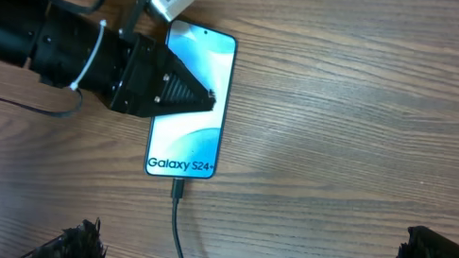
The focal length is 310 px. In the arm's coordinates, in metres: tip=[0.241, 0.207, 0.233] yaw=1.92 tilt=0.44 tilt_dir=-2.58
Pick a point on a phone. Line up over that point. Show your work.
Phone: at (183, 147)
Where the gripper would land: (283, 161)
Offset right in the picture ≈ -0.107 m
Offset up in the picture ≈ 0.014 m
Picture right, in the arm's axes = (cos(yaw), sin(yaw)) = (cos(1.92), sin(1.92)) = (-0.342, 0.940)
Picture up, in the arm's axes = (-sin(yaw), cos(yaw)) = (-0.940, -0.342)
Move = offset right × picture right + offset up × picture up = -0.107 × (-0.342, 0.940) + 0.014 × (-0.940, -0.342) = (0.023, -0.105) m
Target = tip + move = (0.241, 0.207) + (0.023, -0.105) = (0.264, 0.102) m
Length of the move = √(0.023² + (-0.105)²) = 0.107 m
Lined up to begin with (within 0.02 m)? 0.107 ≥ 0.02, so no
